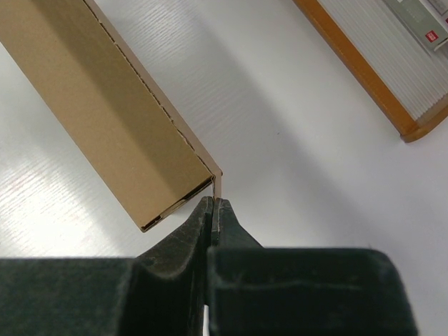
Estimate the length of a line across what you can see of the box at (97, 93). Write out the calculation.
True span ≈ 6.2 cm
Opposite edges: (59, 122), (139, 62)
Span in pixels = √((139 - 59)² + (122 - 62)²) = 100 px
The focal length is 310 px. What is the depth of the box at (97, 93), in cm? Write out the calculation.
Distance = focal length · true span / span in pixels = 310 · 6.2 / 100 = 19.2 cm
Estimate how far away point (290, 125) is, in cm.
39.0
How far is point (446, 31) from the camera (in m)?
0.37
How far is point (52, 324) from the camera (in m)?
0.03
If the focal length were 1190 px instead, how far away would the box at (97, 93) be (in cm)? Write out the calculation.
Distance = focal length · true span / span in pixels = 1190 · 6.2 / 100 = 73.8 cm
